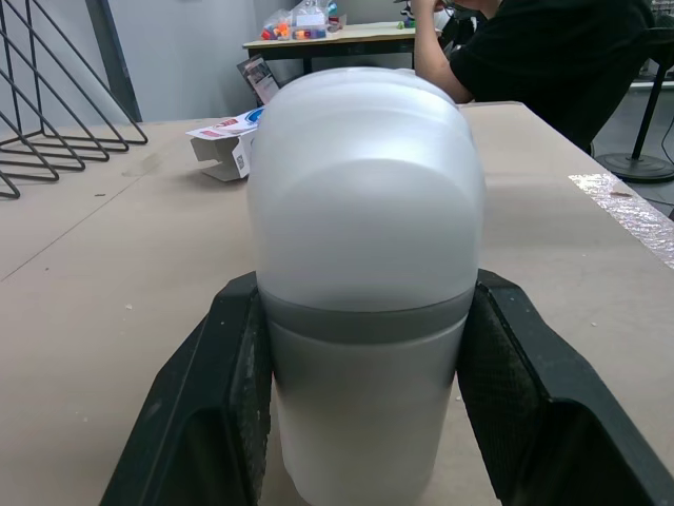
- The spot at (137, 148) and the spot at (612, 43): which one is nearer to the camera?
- The spot at (137, 148).
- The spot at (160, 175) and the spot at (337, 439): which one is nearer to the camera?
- The spot at (337, 439).
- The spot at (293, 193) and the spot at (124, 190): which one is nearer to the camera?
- The spot at (293, 193).
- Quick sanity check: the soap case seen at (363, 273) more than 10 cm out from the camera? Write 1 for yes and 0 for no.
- 0
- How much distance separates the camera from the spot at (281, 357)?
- It's about 7.8 cm away.
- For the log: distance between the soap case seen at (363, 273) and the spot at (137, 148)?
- They're about 46.9 cm apart.
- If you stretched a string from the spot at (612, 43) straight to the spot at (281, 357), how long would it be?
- I'd say 98.9 cm.
